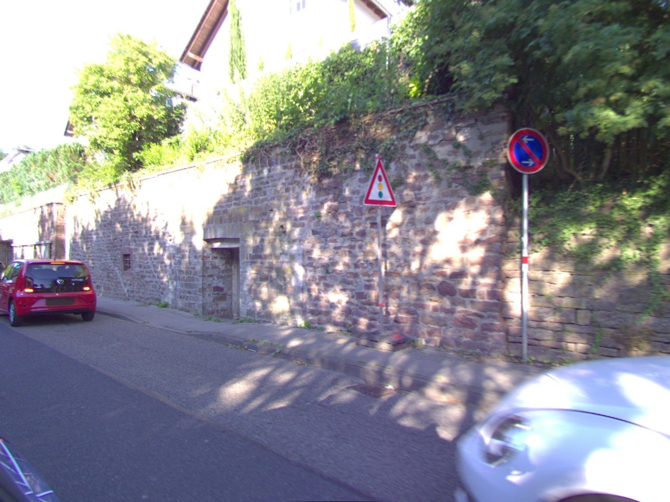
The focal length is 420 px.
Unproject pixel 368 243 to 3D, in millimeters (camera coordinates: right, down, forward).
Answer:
(595, -129, 7348)

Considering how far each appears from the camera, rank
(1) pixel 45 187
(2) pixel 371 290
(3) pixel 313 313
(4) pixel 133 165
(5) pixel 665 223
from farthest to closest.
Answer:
1. (1) pixel 45 187
2. (4) pixel 133 165
3. (3) pixel 313 313
4. (2) pixel 371 290
5. (5) pixel 665 223

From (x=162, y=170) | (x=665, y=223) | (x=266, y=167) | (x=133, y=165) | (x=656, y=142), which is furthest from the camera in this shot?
(x=133, y=165)

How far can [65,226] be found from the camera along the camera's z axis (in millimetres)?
18264

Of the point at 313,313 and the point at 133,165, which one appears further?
the point at 133,165

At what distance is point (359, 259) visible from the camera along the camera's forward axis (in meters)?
7.46

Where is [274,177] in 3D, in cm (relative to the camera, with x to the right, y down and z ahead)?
(-130, -154, 899)

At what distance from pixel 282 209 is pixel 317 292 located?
1.90 meters

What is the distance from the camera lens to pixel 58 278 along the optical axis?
31.4ft

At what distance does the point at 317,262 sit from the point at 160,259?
612 cm

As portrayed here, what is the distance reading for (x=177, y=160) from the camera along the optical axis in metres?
12.8

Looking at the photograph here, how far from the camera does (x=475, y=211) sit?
6107 mm

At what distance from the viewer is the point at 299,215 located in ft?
27.7

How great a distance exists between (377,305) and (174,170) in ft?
24.0

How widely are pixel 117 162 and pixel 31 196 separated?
17.4 metres

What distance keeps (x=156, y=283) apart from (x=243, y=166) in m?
5.13

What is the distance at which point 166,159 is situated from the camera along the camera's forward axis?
42.1 ft

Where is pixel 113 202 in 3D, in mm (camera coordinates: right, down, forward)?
(-7568, -1614, 14384)

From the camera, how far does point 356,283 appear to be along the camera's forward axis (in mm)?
7562

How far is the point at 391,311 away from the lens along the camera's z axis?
7.06 meters

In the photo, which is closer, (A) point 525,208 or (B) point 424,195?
(A) point 525,208

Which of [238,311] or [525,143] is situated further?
[238,311]

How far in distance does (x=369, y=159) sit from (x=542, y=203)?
2874mm
